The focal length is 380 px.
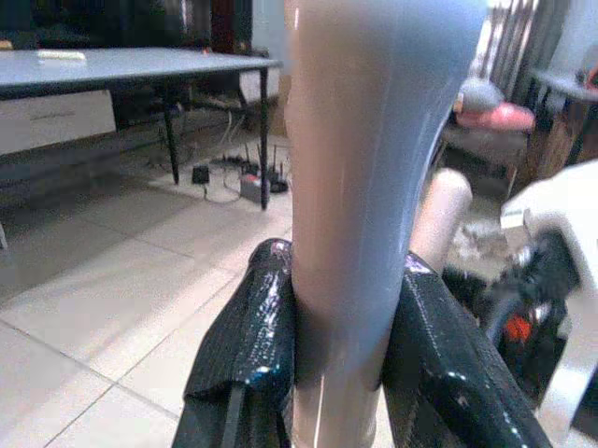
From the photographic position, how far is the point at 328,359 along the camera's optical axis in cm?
7.0

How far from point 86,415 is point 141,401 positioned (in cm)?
10.6

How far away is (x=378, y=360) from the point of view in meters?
0.07

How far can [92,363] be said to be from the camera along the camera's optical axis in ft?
2.90

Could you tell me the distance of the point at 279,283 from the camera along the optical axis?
0.232 feet

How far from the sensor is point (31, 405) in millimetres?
791

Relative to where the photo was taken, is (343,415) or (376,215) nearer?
(376,215)

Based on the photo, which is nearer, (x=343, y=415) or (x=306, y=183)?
(x=306, y=183)

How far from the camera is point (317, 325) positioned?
0.07 meters

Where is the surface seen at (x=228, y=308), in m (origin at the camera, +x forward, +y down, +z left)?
(0.080, 0.018, 0.015)

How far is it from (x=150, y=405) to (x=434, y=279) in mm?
898

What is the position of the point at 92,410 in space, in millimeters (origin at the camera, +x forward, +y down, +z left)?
(793, 390, 436)

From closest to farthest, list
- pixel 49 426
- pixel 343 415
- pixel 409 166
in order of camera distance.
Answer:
pixel 409 166, pixel 343 415, pixel 49 426

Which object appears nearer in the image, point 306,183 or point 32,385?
point 306,183

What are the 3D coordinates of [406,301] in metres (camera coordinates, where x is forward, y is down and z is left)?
(0.068, 0.014, -0.019)

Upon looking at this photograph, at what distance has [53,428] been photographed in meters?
0.76

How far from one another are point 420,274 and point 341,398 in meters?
0.03

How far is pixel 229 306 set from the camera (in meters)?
0.08

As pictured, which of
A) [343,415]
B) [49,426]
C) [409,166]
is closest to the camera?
[409,166]

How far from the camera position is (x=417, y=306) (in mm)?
65

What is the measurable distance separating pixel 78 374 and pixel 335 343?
0.99 m
